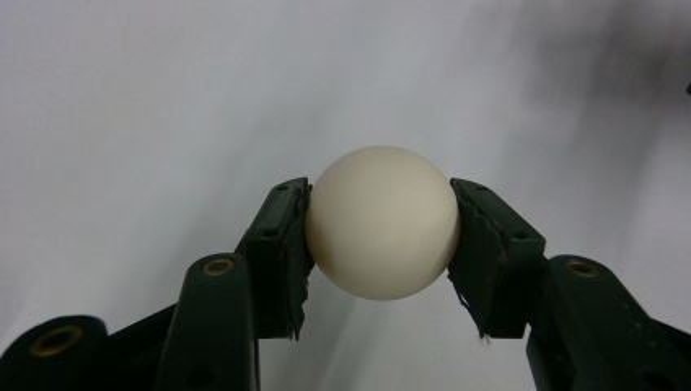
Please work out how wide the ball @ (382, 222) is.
About 3.4 centimeters
